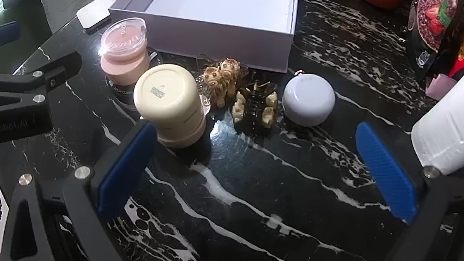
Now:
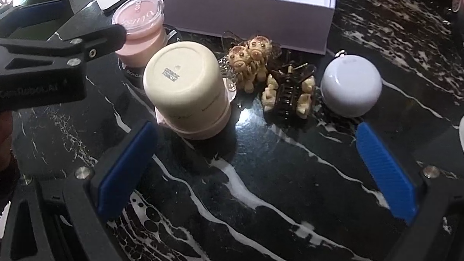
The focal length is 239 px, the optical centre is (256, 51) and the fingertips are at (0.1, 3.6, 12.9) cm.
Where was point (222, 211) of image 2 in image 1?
[202, 208]
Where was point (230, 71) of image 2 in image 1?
[204, 89]
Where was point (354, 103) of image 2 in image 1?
[311, 115]
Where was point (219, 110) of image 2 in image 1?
[197, 122]
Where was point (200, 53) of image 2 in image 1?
[180, 74]
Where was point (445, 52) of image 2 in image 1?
[399, 67]
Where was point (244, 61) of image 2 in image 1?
[216, 80]
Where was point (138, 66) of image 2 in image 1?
[125, 84]
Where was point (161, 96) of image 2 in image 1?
[149, 110]
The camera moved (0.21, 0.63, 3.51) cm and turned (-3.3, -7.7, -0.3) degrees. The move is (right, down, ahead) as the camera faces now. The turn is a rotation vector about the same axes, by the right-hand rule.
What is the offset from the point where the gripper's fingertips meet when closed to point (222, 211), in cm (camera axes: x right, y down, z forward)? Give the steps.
In image 1: (202, 208)
Lens distortion: too large to triangulate
Depth by eye: about 14.6 cm
Right of the camera: about -2.5 cm
Down from the camera: about 11.8 cm
Offset = (right, down, depth) - fingertips = (-2.5, 11.8, 14.6) - (0.1, 3.6, 12.9) = (-2.6, 8.2, 1.7) cm
Between the fingers? no
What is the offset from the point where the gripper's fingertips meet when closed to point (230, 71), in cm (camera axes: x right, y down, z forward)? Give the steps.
In image 1: (204, 89)
Lens distortion: small
Corrected for the turn = (204, 89) rotated by (3.3, 7.7, 0.3) degrees = (237, 74)
Disparity in x = 237 - 230 = 7 px, too small to triangulate
Depth by eye: about 19.2 cm
Right of the camera = (x - centre x) * depth / focal length = (230 - 256) * 19.2 / 239 = -2.1 cm
Down from the camera = (y - centre y) * depth / focal length = (71 - 51) * 19.2 / 239 = 1.6 cm
Offset = (right, down, depth) - fingertips = (-2.1, 1.6, 19.2) - (0.1, 3.6, 12.9) = (-2.2, -2.0, 6.3) cm
Between the fingers? no
